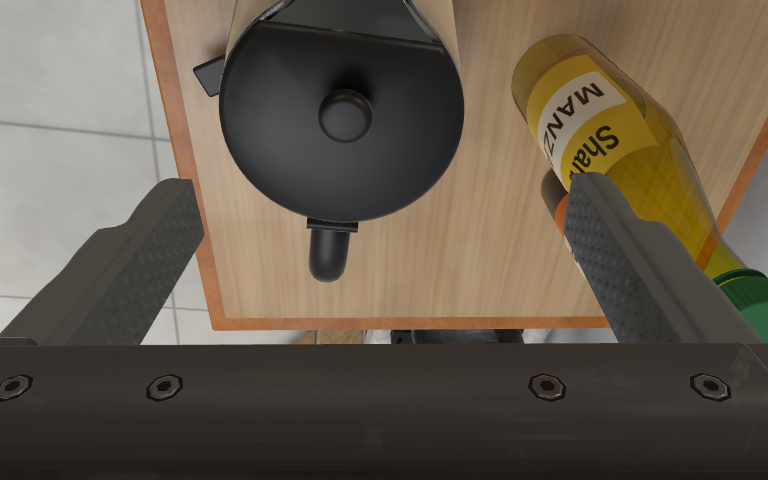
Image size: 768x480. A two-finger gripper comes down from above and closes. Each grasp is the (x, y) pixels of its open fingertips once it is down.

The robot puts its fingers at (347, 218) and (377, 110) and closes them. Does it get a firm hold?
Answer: No

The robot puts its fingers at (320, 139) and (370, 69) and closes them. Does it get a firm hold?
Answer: Yes

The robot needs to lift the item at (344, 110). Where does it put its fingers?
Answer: [[293, 105], [395, 107]]

